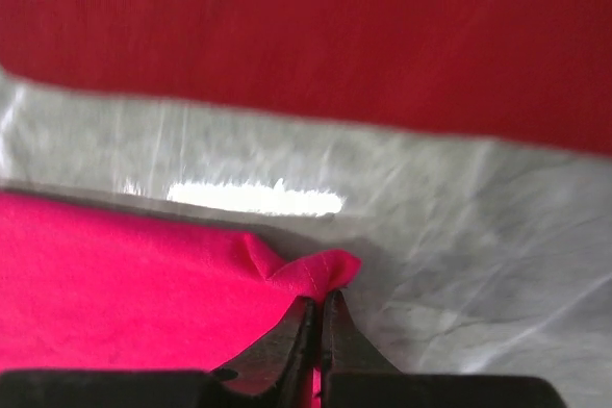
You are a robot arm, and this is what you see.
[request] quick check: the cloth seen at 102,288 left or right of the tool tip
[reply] left
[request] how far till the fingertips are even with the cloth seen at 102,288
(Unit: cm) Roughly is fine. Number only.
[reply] 3
